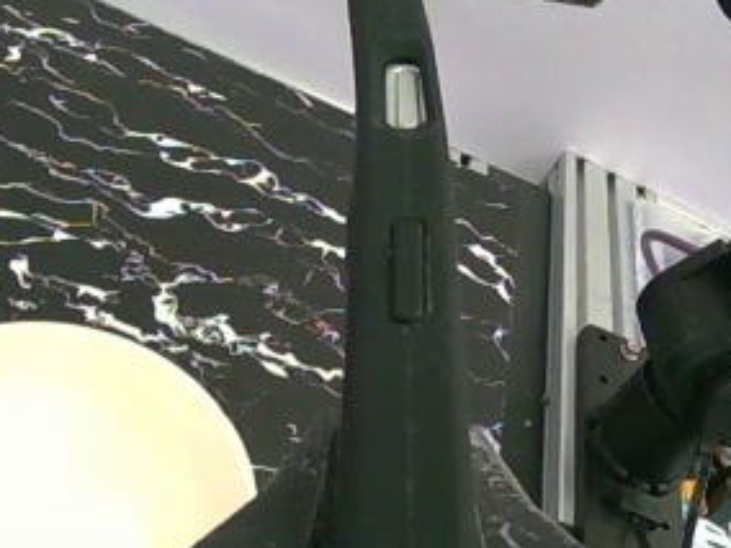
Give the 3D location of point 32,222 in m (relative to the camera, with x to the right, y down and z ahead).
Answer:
(-0.183, -0.028, 0.566)

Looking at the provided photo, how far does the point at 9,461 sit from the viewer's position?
42.9 cm

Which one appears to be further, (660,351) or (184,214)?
(184,214)

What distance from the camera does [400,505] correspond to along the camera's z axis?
0.08 meters

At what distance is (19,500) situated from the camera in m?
0.43

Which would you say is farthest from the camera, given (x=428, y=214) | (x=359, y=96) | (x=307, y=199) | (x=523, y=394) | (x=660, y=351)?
(x=307, y=199)

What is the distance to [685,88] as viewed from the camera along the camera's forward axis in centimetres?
79.7

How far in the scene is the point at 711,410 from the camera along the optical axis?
0.51 m

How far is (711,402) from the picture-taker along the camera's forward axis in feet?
1.68

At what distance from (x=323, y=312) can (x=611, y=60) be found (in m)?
0.35

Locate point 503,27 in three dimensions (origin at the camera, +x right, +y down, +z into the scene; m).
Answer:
(0.108, -0.191, 0.781)

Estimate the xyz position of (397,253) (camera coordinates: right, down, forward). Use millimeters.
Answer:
(4, -2, 107)

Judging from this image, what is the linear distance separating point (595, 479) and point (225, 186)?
294mm

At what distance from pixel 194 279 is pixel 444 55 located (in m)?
0.32

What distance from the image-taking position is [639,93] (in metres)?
0.81

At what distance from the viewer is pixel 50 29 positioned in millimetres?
691

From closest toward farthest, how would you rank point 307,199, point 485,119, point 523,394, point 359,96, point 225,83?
point 359,96 → point 523,394 → point 307,199 → point 225,83 → point 485,119

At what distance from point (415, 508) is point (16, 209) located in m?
0.53

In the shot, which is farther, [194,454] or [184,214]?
[184,214]

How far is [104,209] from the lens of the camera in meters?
0.59

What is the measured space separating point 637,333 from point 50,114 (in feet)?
1.38

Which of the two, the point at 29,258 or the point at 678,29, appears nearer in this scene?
the point at 29,258

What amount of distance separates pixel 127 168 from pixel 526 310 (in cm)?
27.9
